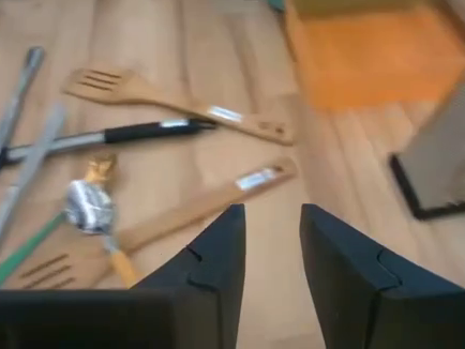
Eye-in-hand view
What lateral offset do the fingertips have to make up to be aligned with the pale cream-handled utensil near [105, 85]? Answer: The arm's lateral step to align the jaws with the pale cream-handled utensil near [105, 85] is 189 millimetres to the left.
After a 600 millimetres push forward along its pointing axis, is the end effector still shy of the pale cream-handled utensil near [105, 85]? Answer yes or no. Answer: no
